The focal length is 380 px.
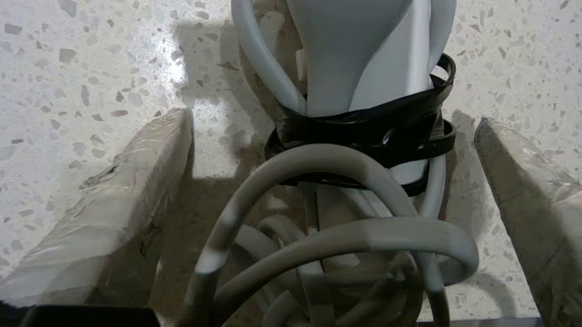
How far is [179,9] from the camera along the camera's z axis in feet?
0.391

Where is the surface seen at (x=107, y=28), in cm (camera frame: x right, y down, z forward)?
(-5.7, -4.2, 11.8)

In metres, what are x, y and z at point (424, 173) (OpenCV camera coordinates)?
(0.040, 0.003, 0.111)

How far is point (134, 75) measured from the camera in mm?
122

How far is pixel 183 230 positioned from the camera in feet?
0.449

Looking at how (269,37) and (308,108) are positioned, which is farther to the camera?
(269,37)

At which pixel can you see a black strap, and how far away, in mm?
(372, 135), 97 mm

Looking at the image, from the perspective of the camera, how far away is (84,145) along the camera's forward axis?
125 millimetres

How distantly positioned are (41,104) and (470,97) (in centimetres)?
14.9

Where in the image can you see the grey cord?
(338, 230)

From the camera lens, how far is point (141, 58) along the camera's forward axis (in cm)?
12.1

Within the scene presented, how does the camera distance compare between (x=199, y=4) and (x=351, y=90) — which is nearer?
(x=351, y=90)

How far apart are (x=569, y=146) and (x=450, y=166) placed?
5.4cm

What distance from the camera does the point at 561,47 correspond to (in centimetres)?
13.9

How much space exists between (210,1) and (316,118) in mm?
58

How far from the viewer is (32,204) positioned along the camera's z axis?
128 millimetres

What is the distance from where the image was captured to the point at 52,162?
125 mm

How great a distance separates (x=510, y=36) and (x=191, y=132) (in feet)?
0.400
